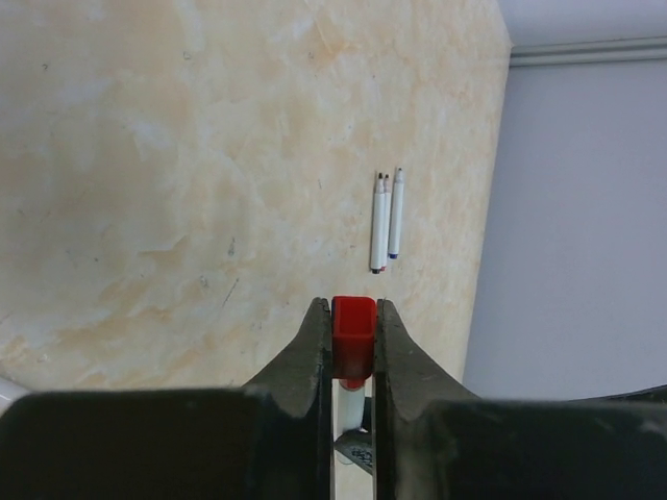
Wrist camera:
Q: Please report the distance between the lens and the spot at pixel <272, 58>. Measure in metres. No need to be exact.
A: About 0.26 m.
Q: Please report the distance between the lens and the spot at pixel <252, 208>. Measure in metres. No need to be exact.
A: About 0.26 m.
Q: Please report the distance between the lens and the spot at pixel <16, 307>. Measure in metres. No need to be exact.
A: About 0.16 m.
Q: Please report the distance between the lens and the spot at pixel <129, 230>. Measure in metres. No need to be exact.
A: About 0.20 m.
